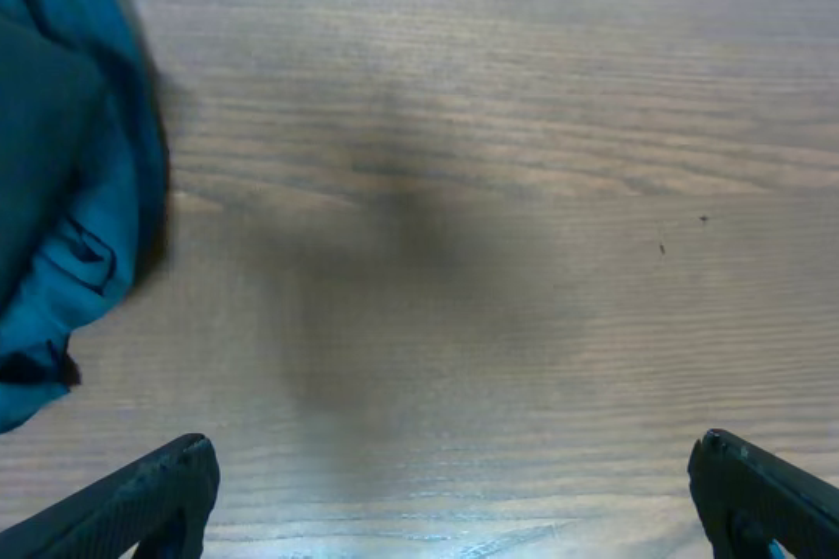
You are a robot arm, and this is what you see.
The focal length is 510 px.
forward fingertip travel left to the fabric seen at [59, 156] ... 12.5 cm.
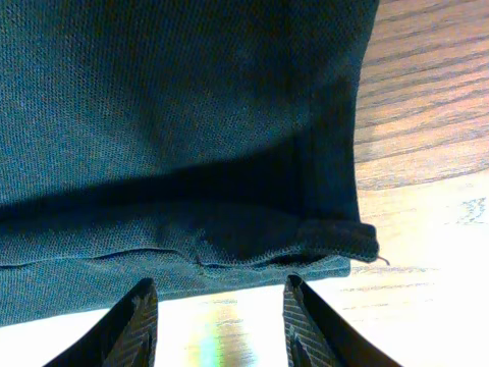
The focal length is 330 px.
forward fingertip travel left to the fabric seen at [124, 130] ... 3.4 cm.
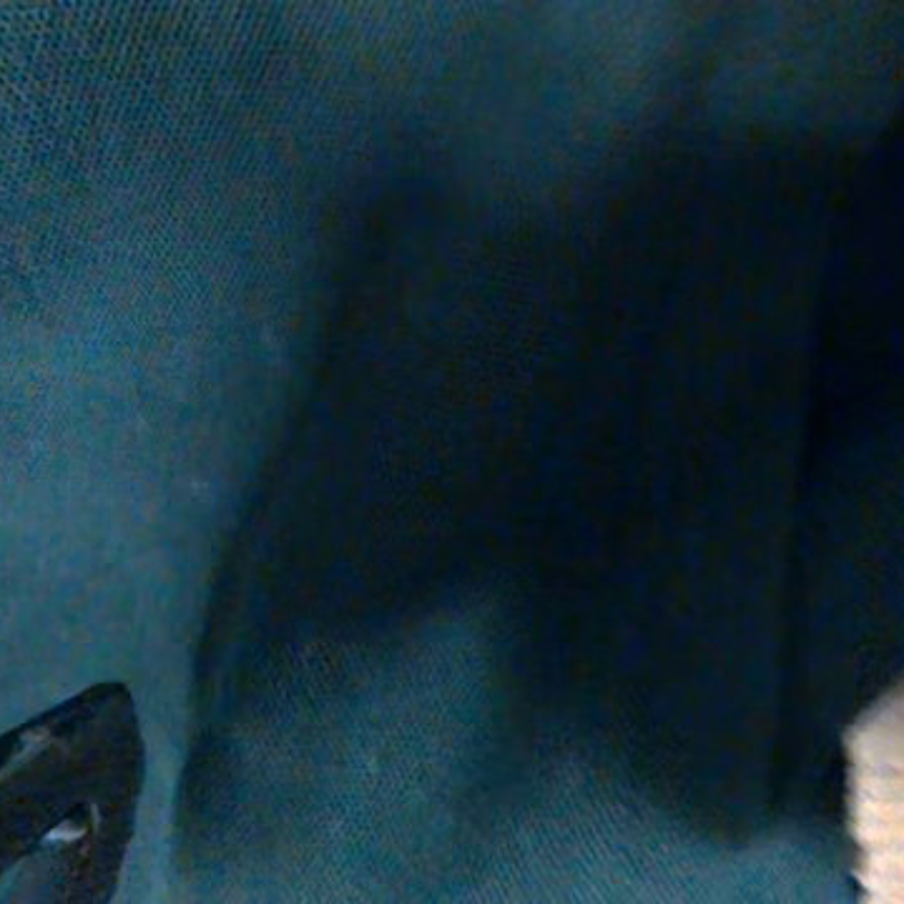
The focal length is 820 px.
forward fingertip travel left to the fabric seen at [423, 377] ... 3.6 cm.
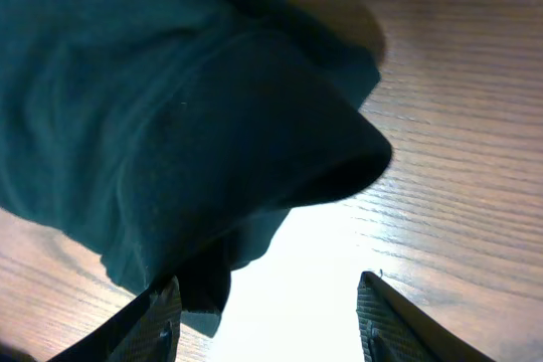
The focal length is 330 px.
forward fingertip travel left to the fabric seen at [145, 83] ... 6.5 cm.
